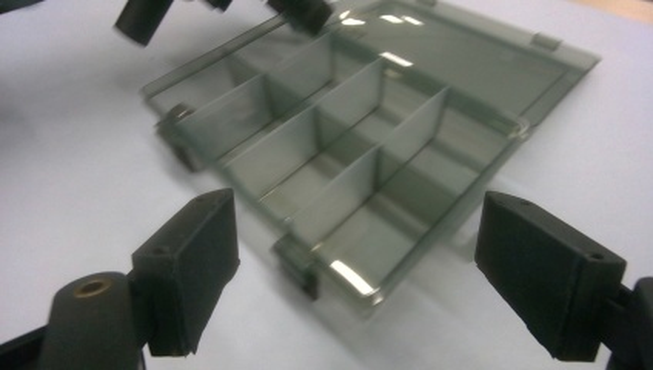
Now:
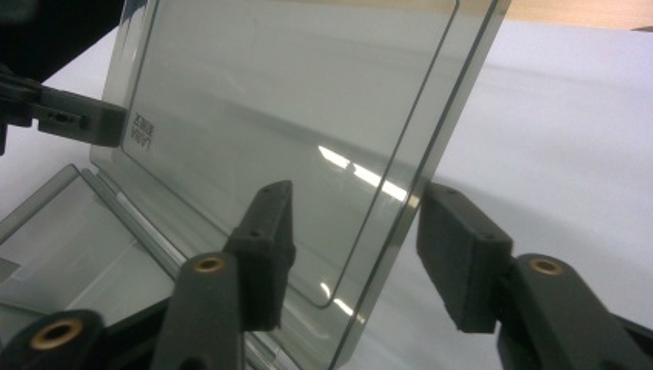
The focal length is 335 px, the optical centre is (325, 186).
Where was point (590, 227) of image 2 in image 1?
[644, 117]
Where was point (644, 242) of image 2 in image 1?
out of view
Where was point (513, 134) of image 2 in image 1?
[598, 69]
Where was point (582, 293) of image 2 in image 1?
on the gripper
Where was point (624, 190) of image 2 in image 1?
out of view
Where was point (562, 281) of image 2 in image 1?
on the gripper
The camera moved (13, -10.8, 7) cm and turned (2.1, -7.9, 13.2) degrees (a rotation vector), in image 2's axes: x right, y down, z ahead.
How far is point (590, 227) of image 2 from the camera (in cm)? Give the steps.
Match in image 1: (644, 117)
Lens distortion: small
Corrected for the turn = (644, 117) rotated by (-2.1, 7.9, -13.2) degrees = (713, 33)
Disparity in y = 33 − 227 = -194 px
Pixels from centre = 33 − 186 = -153 px
Depth = (focal length × move down − pixels from centre × move ahead) ÷ disparity = (335 × (-10.8) − (-153) × 7) ÷ (-194) = (-3618 − (-1071)) ÷ (-194) = -2547 ÷ (-194) = 13.1 cm
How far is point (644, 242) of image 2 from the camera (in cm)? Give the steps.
Match in image 1: out of view, so can't triangulate
Depth by eye ≈ 12.1 cm
